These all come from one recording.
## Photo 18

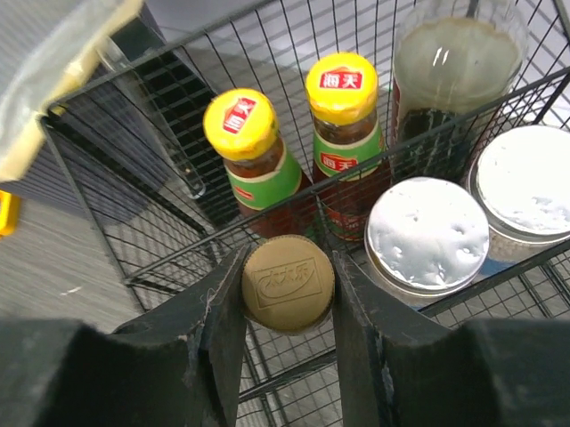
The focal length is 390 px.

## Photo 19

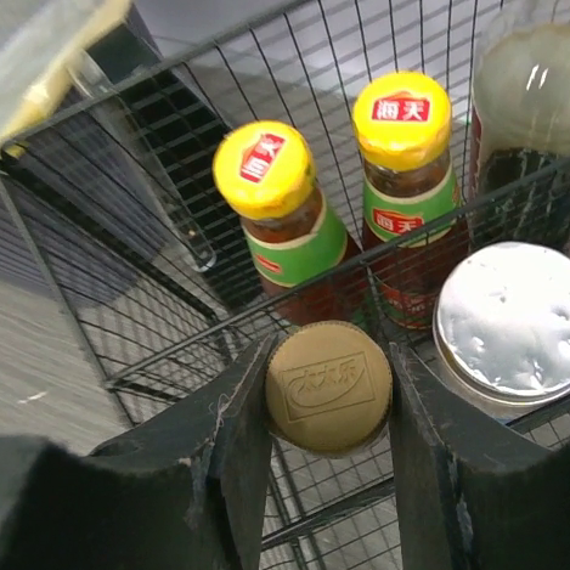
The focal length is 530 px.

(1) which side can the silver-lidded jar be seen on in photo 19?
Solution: right
